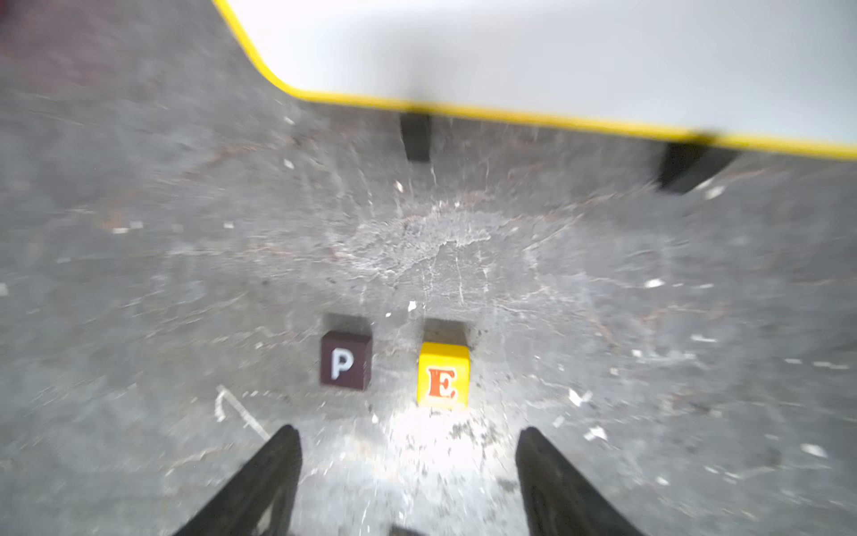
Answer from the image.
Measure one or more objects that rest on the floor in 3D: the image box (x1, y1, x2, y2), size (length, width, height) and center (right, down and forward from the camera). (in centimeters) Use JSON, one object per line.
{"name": "yellow letter block", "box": [417, 343, 470, 410], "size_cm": [3.2, 2.7, 1.9], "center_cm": [0.9, 5.9, 18.3]}

